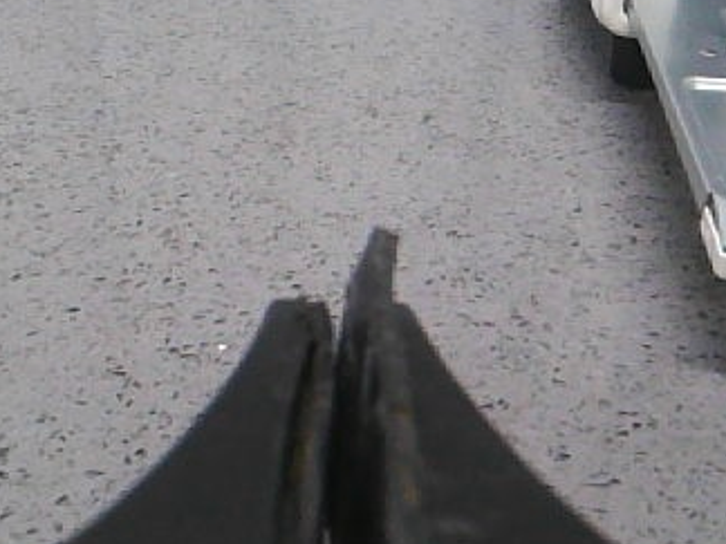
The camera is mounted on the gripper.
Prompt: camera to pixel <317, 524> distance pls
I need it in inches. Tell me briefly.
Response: The range from the camera to pixel <317, 524> is 3.5 in.

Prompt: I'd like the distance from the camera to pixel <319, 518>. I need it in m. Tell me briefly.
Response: The distance between the lens and pixel <319, 518> is 0.093 m.

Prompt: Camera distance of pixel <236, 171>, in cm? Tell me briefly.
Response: Measured from the camera, pixel <236, 171> is 32.9 cm away.

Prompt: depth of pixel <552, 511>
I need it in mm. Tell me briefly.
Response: The distance between the lens and pixel <552, 511> is 80 mm.

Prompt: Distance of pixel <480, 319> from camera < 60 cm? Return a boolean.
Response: True

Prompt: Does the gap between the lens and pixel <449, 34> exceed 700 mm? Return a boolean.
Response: False

